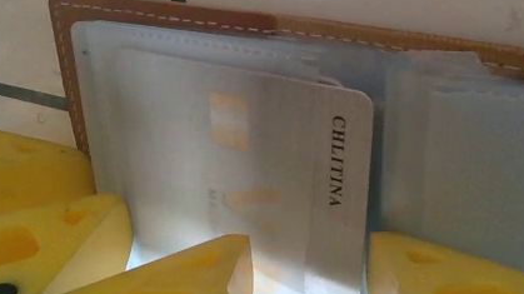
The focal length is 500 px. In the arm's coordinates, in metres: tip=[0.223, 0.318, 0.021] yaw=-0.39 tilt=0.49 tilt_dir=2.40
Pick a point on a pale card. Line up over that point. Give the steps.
Pale card: at (278, 185)
Spot straight below the gripper: (311, 259)
Offset right in the image ≈ -0.006 m
Offset up in the image ≈ 0.015 m
Image right, in the arm's axes = (cos(yaw), sin(yaw)) = (cos(-0.39), sin(-0.39)) = (0.925, -0.380)
Image up, in the arm's axes = (-sin(yaw), cos(yaw)) = (0.380, 0.925)
Move = offset right * image right + offset up * image up = -0.006 * (0.925, -0.380) + 0.015 * (0.380, 0.925) = (0.000, 0.016) m
Target = tip + move = (0.223, 0.318) + (0.000, 0.016) = (0.223, 0.334) m
Length of the move = sqrt(0.000^2 + 0.016^2) = 0.016 m
Lined up before moving (within 0.02 m)? 0.016 < 0.02, so yes
